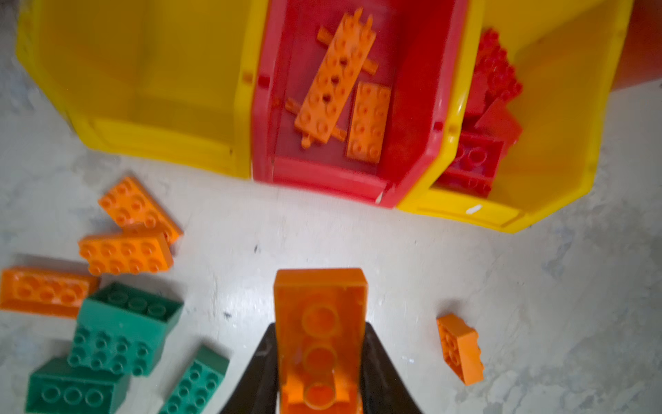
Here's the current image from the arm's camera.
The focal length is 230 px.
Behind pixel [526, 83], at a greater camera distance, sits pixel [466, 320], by 1.4 inches.
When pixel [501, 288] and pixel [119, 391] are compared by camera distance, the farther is pixel [501, 288].
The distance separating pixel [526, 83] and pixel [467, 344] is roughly 9.4 inches.
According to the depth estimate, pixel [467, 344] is 8.7 inches from the camera.
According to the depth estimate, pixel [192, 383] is 8.0 inches from the camera.
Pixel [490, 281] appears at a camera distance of 10.0 inches.
